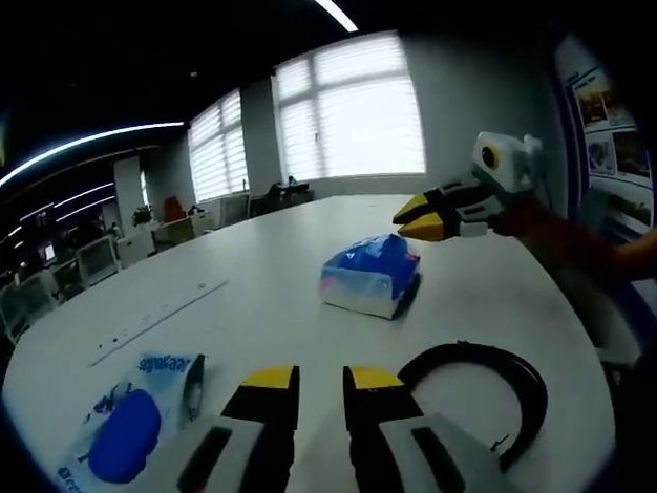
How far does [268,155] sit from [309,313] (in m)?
3.01

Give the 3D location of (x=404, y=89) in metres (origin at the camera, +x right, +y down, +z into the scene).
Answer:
(0.771, -1.617, 1.757)

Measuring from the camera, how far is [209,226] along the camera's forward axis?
2.91 m

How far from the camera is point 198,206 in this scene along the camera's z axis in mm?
3817

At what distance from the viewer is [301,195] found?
2396 millimetres

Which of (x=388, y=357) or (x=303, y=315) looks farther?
(x=303, y=315)

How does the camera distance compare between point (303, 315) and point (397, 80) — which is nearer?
point (303, 315)

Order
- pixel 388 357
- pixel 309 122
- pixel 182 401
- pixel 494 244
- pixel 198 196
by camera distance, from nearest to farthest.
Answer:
pixel 182 401 → pixel 388 357 → pixel 494 244 → pixel 309 122 → pixel 198 196

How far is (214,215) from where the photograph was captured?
9.724 ft

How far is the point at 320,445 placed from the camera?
0.334 feet

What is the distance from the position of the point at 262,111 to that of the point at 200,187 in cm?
223.7

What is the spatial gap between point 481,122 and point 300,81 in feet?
7.13

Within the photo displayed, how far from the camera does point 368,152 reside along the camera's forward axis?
7.244 ft

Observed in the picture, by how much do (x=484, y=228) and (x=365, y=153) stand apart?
89.46 inches

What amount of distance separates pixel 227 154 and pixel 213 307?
381.2 cm

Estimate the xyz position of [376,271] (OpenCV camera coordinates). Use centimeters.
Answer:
(5.2, 2.6, 23.7)

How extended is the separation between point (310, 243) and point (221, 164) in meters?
3.73

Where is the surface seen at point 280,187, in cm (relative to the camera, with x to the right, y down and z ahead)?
(-53.3, -67.1, 240.9)

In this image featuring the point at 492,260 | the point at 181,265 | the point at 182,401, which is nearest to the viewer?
the point at 182,401

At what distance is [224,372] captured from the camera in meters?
0.17

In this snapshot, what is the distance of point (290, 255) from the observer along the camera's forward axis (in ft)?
1.60

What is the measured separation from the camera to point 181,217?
276.8 centimetres

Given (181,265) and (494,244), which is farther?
(181,265)
